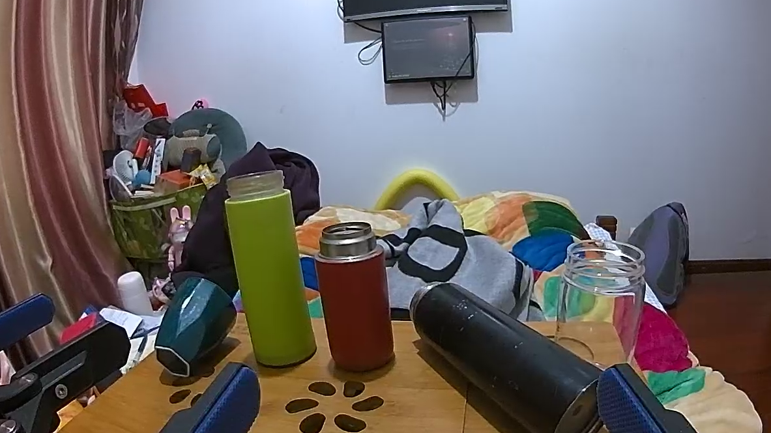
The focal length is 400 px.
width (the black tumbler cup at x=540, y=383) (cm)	5.7
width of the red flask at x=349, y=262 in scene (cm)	5.8
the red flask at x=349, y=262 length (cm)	13.3
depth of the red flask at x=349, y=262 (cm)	32.1
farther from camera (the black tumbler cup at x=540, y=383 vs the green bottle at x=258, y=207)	green bottle
